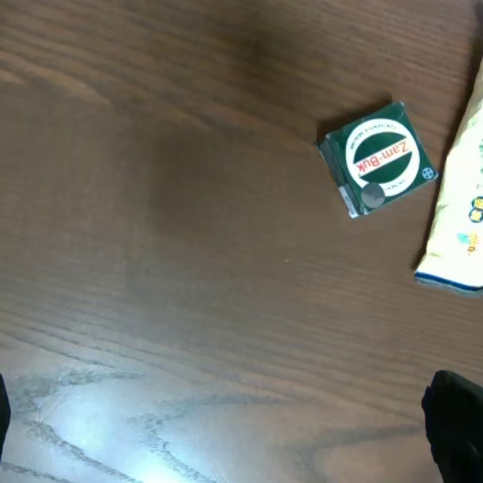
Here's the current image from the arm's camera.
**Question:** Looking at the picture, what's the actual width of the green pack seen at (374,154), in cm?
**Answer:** about 6.5 cm

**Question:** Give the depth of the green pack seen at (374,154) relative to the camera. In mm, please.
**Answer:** about 304 mm

